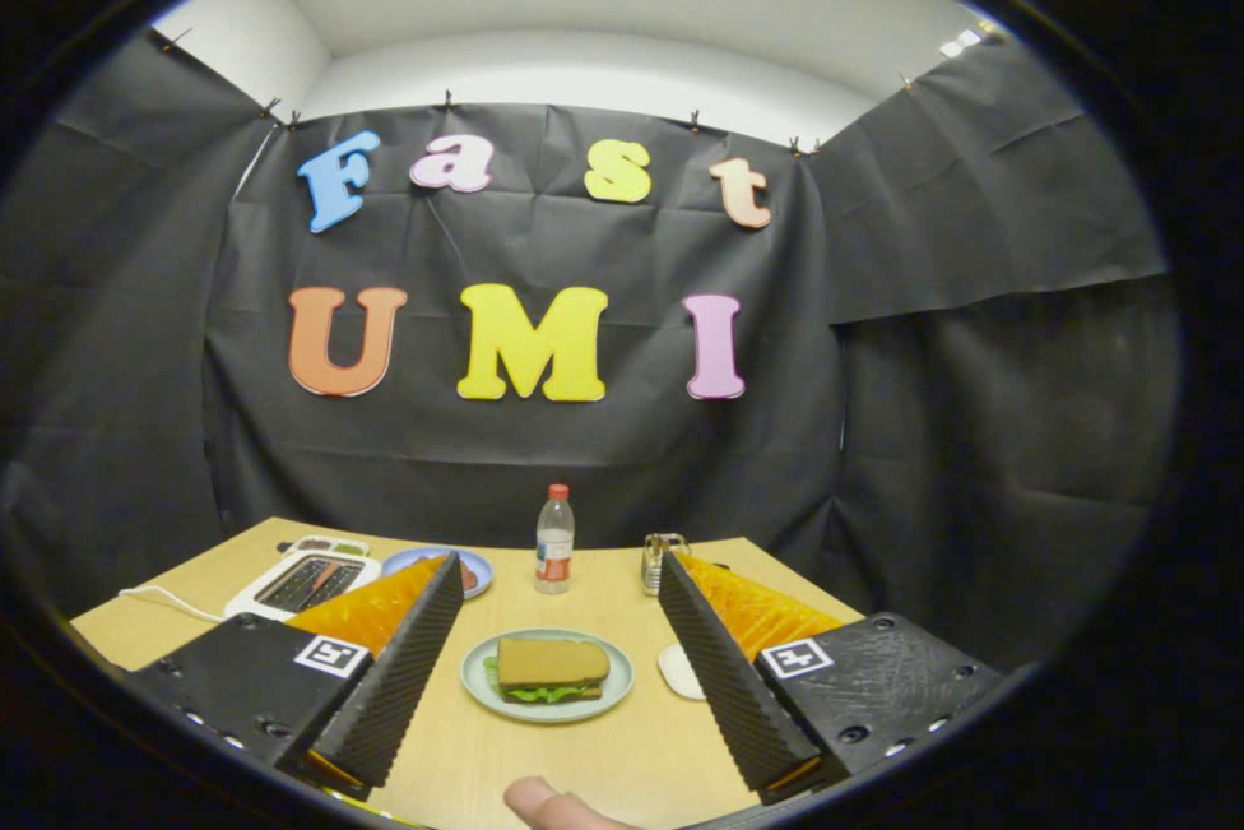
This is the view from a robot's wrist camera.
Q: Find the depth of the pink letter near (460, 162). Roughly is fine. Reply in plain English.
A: 0.97 meters from the camera.
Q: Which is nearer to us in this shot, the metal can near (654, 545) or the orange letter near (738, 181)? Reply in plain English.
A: That's the metal can.
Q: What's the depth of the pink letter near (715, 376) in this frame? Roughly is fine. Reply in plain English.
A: Approximately 1.06 meters.
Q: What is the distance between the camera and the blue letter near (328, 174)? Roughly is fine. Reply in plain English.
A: Somewhere near 0.88 meters.
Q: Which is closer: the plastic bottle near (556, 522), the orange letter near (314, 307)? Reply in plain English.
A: The plastic bottle is nearer the lens.
